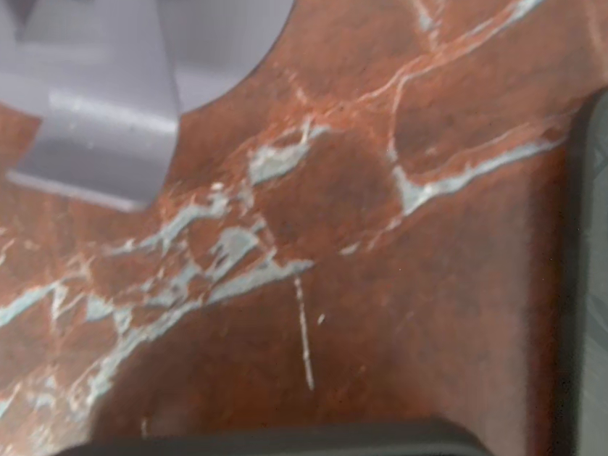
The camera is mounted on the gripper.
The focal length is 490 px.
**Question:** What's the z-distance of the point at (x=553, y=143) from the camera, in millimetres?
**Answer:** 103 mm

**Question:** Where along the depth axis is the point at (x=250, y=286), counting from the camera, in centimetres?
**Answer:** 10.0 cm

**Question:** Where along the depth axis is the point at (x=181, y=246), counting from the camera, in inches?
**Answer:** 3.9 in

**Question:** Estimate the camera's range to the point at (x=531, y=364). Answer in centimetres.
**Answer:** 10.3 cm

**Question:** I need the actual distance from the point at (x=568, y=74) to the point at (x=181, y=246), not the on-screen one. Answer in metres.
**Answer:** 0.085 m

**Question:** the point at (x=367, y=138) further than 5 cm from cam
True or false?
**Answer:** True

